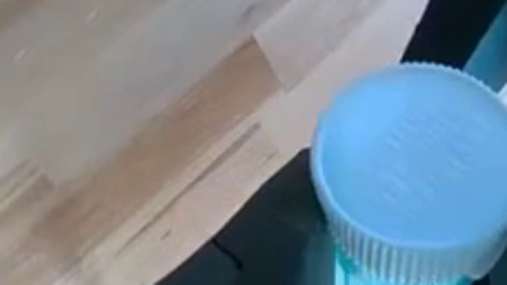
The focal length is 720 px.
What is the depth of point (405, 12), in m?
0.44
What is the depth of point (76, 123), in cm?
32.0
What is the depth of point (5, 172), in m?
0.30
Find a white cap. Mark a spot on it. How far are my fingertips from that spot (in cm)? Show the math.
Where the fingertips would meet: pixel (415, 174), depth ≈ 10.9 cm
White cap: pixel (416, 148), depth ≈ 8.9 cm
Forward = object depth − fingertip depth = 8.9 − 10.9 = -2.0 cm
Right of the fingertips ≈ -0.2 cm
Down from the fingertips ≈ -0.7 cm
Distance = √(forward² + right² + down²) = √((-2.0)² + (-0.2)² + (-0.7)²) = 2.1 cm
